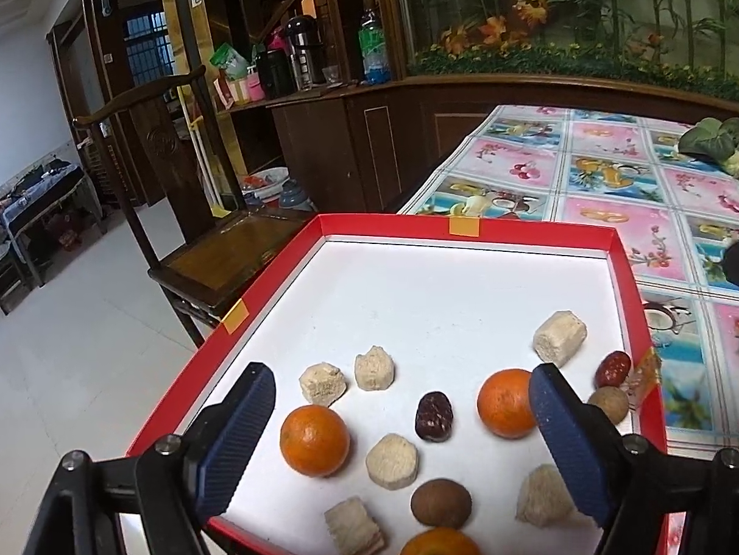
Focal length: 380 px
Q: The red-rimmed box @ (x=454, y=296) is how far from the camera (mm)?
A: About 263 millimeters from the camera.
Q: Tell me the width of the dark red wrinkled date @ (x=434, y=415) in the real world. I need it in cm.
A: I'd put it at 1.8 centimeters.
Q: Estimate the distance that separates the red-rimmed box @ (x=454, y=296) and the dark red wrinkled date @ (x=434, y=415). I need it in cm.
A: About 10.7 centimeters, straight-line.
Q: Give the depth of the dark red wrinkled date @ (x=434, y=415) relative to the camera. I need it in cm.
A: Maybe 17.1 centimeters.
